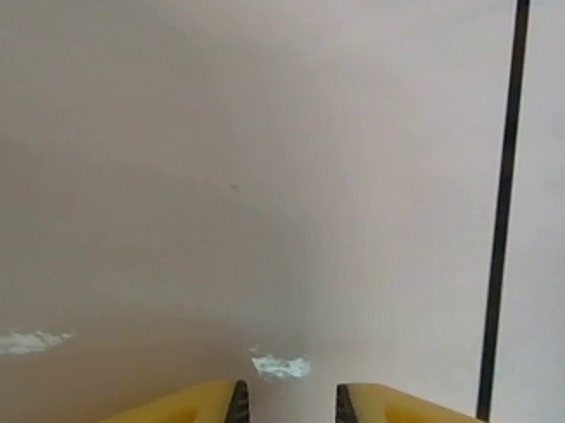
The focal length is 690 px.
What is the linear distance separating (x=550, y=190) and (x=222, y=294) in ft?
0.250

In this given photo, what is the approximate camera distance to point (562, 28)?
0.463 ft

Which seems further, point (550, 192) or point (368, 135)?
point (550, 192)

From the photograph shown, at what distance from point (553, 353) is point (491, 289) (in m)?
0.023

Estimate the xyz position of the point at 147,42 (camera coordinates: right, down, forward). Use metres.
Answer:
(-0.019, -0.023, 0.093)

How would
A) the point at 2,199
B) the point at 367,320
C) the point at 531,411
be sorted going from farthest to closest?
the point at 531,411 → the point at 367,320 → the point at 2,199

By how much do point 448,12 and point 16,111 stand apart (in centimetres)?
7.9

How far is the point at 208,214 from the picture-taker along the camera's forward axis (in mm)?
98

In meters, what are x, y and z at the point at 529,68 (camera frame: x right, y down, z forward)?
(0.050, -0.029, 0.135)

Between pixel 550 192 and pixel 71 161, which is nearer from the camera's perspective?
pixel 71 161

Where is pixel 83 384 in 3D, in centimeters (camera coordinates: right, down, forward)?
(-2.5, 2.2, 8.9)

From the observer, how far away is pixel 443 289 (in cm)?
12.3

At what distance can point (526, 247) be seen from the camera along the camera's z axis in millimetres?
135

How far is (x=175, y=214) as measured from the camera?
95mm

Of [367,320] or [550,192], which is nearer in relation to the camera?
[367,320]

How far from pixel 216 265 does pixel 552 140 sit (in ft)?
0.261

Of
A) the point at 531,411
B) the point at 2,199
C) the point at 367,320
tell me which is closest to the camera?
the point at 2,199

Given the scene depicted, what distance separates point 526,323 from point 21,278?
0.095m

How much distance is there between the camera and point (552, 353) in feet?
0.455

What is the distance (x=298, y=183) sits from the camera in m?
0.106

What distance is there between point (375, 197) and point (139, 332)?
45 millimetres

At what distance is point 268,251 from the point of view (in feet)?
0.339

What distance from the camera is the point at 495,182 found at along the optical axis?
0.130 metres
